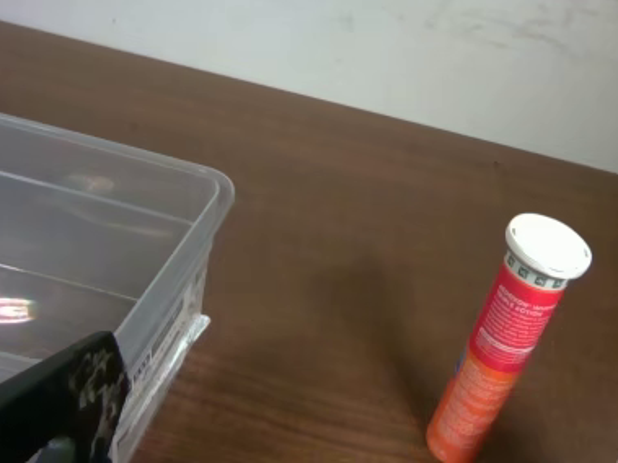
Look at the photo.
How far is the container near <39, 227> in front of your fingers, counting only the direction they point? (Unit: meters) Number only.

0.177

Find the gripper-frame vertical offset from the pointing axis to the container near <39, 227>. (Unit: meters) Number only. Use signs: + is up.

-0.079

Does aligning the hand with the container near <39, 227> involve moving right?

nope

